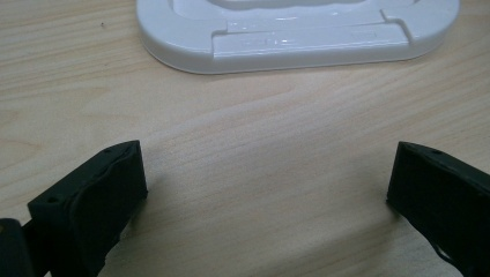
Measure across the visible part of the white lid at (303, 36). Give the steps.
Real span: about 14.5 cm
Edges: (142, 36), (442, 36)
Span in pixels = 442 - 142 = 300 px
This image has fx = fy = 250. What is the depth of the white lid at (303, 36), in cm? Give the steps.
Depth = focal length * real span / span in pixels = 250 * 14.5 / 300 = 12.1 cm
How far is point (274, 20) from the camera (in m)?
0.13
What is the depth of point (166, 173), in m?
0.10
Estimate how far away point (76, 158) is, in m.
0.10
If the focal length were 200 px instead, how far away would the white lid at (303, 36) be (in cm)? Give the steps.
Depth = focal length * real span / span in pixels = 200 * 14.5 / 300 = 9.7 cm
